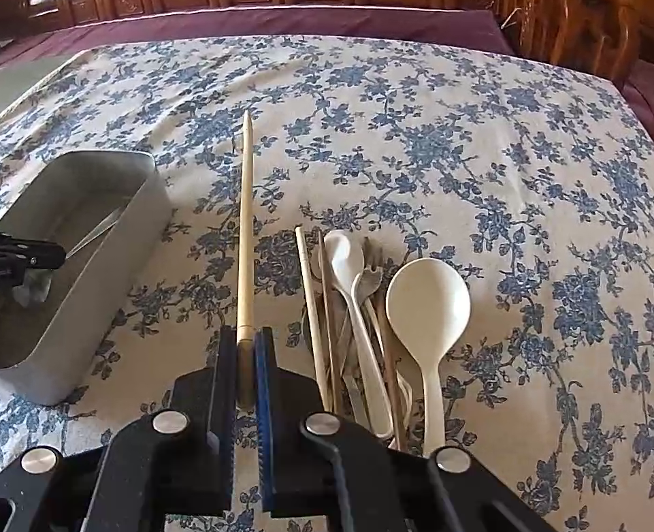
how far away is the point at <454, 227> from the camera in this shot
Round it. 32 cm.
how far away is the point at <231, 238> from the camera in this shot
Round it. 32 cm.
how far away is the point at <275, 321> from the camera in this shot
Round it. 27 cm.
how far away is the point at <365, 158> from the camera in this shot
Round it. 38 cm.
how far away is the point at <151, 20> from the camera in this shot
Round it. 110 cm.
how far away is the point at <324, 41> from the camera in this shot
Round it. 57 cm.
